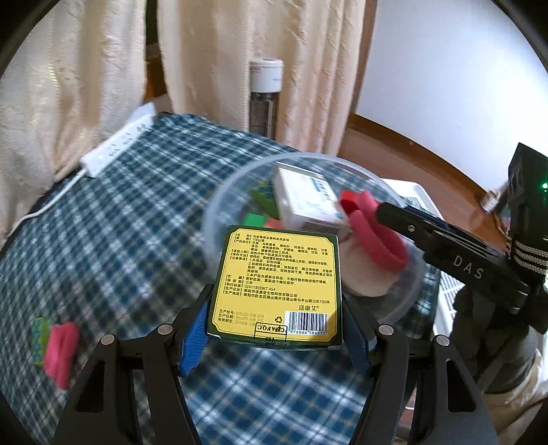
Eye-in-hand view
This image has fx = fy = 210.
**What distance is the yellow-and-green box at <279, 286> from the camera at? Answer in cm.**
That's 10.1 centimetres.

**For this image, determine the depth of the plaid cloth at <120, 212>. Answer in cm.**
Roughly 22.7 centimetres from the viewpoint.

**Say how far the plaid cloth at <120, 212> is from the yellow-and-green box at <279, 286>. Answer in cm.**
The distance is about 25.1 centimetres.

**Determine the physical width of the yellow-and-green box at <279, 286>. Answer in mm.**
roughly 63 millimetres

